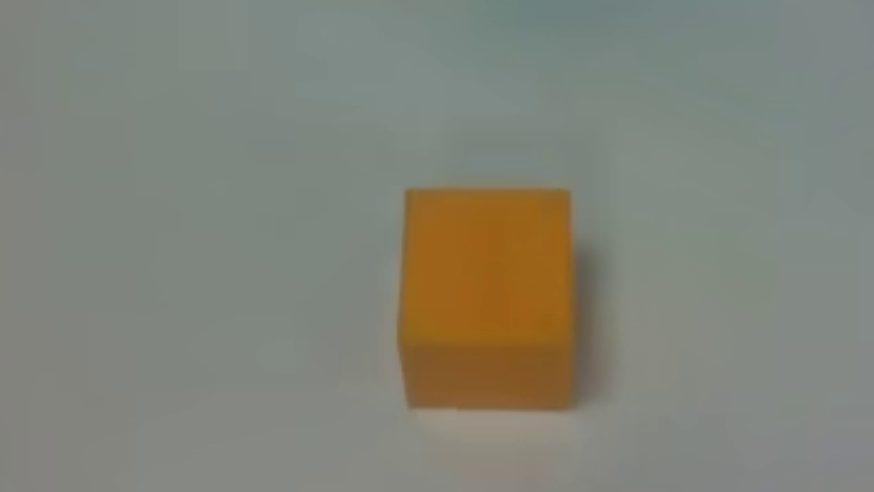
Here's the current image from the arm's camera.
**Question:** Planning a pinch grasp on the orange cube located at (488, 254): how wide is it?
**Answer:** Looks like 3.6 cm.

